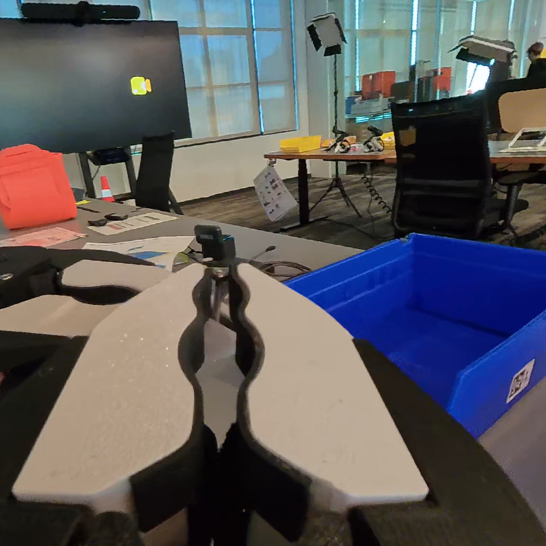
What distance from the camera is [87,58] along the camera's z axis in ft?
10.836

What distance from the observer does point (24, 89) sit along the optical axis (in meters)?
3.055

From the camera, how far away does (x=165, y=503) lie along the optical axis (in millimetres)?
67

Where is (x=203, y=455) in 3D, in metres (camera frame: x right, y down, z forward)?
(-0.063, 0.156, 0.345)

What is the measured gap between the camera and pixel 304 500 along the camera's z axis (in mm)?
66

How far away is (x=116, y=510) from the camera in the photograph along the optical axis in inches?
2.32

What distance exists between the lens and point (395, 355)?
19.92 inches

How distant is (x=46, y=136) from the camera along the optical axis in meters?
3.207

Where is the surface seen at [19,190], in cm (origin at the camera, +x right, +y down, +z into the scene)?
(-101.8, -32.0, 156.8)

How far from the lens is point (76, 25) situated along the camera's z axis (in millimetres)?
3217

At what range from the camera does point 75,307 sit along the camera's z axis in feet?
0.487
